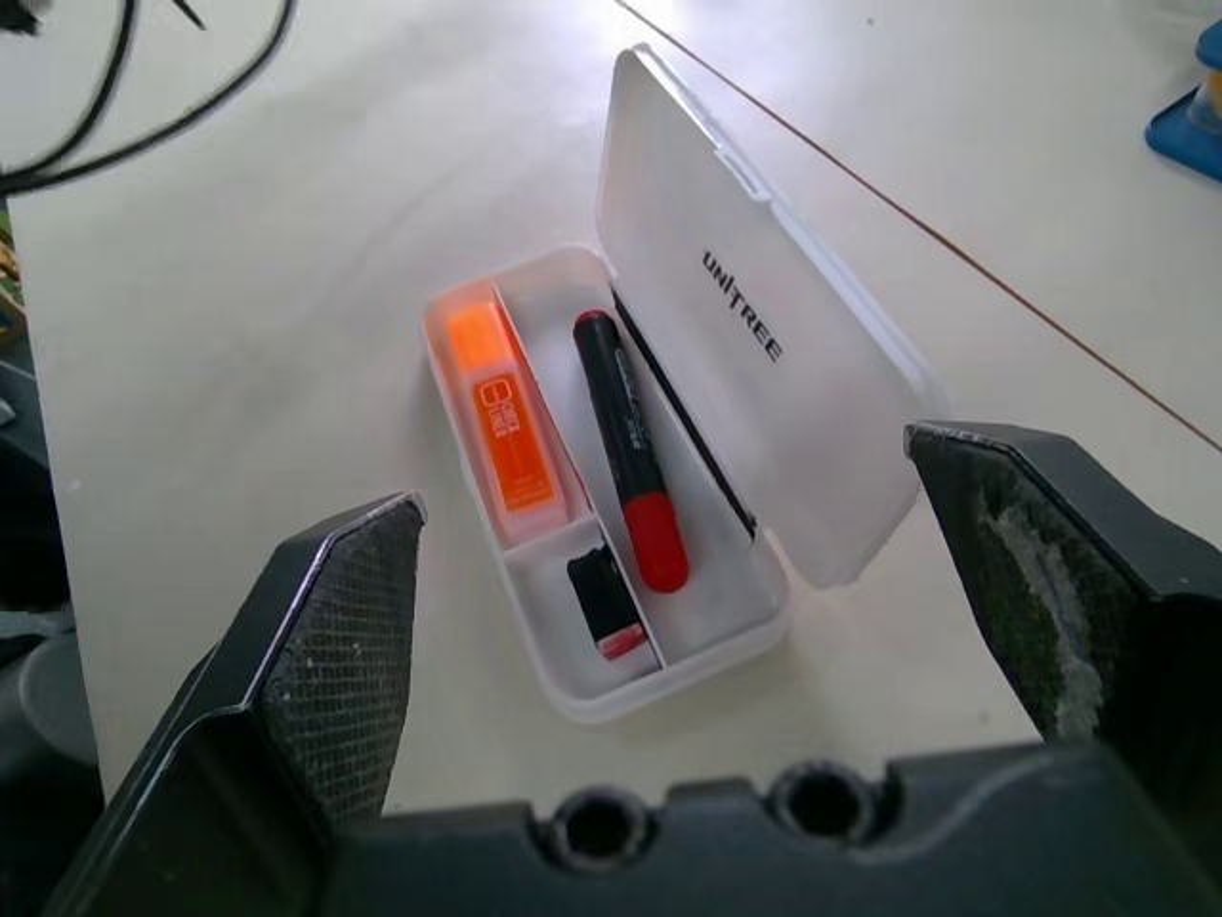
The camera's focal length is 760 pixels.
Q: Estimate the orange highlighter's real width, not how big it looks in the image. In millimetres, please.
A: 26 mm
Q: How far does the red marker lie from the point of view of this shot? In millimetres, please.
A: 265 mm
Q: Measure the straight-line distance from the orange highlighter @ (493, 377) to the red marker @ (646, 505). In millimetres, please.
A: 85 mm
